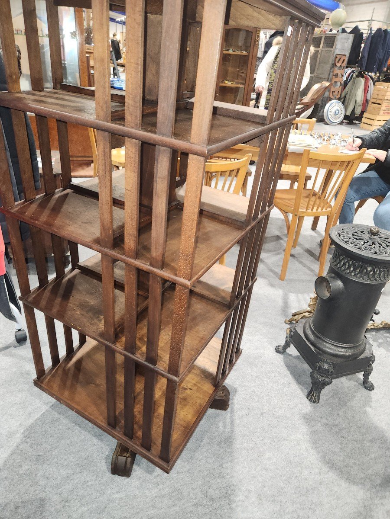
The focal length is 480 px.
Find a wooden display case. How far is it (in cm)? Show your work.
Pixel: (237, 65)
Edges: (232, 103), (242, 26)
Size in the image = √((242 − 232)² + (103 − 26)²) = 78 px
Real size ≈ 74.6 cm
Distance = focal length × real size / size in the image = 480 × 74.6 / 78 = 459.1 cm
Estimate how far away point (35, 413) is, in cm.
199.1
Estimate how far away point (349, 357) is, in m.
2.161
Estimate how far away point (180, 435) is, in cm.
174.6
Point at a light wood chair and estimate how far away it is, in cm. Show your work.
Pixel: (316, 197)
Edges: (281, 278), (339, 153)
Size in the image = √((339 − 281)² + (278 − 153)²) = 138 px
Real size ≈ 82.2 cm
Distance = focal length × real size / size in the image = 480 × 82.2 / 138 = 285.9 cm
